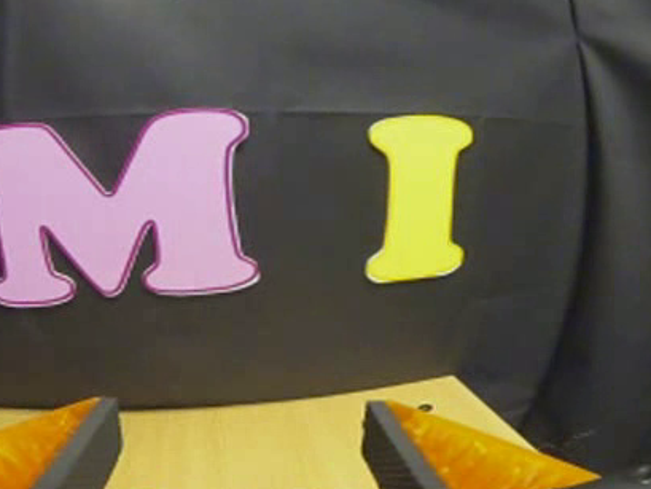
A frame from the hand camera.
Q1. Does the spot at pixel (408, 312) lie farther from the camera than the spot at pixel (190, 284)? Return JSON.
A1. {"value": true}

Q2. I'd like the distance from the camera to the spot at pixel (23, 244). Give it in cm. Return JSON.
A2. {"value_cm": 56.4}

Q3. Estimate depth: the spot at pixel (417, 473). Give it in cm. Return JSON.
A3. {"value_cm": 10.3}

